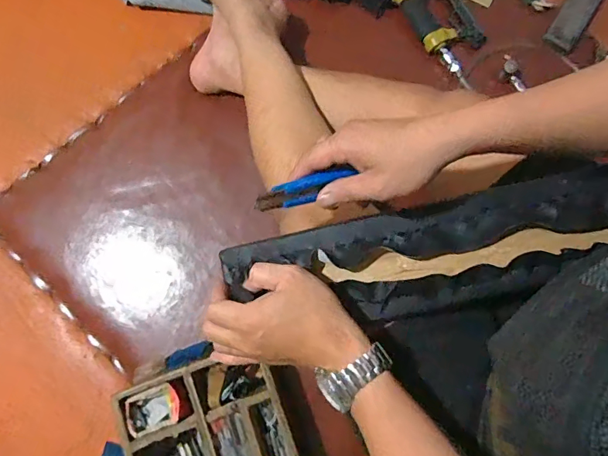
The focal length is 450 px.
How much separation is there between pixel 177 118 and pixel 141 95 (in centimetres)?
8.3

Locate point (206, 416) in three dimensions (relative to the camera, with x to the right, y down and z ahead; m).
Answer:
(-0.136, 0.261, 0.626)

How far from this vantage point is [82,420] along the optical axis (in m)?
0.691

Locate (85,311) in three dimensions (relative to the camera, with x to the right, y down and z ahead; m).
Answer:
(-0.357, 0.136, 0.729)

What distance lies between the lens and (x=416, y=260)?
1.455 ft

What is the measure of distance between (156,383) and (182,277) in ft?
0.572

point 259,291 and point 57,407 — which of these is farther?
point 57,407

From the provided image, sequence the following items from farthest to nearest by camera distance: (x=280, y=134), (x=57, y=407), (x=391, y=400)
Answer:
(x=57, y=407), (x=280, y=134), (x=391, y=400)

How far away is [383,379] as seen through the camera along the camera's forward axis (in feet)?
1.243

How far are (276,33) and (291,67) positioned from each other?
81mm

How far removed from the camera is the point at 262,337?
38.7cm

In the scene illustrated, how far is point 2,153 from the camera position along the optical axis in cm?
77.5

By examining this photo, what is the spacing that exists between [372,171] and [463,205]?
0.437 ft

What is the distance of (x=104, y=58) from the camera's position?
0.787 m

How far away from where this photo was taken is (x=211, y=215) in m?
0.756

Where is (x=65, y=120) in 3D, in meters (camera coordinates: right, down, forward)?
(-0.415, -0.187, 0.764)

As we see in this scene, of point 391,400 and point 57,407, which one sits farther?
point 57,407

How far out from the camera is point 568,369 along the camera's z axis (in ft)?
1.002

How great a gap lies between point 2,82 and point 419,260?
818 mm

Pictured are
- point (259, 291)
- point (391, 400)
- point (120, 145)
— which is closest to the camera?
point (391, 400)

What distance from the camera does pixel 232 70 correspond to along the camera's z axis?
0.718 m

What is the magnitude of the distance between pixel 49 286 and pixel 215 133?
0.372 metres

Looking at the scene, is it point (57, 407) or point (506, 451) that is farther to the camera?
point (57, 407)
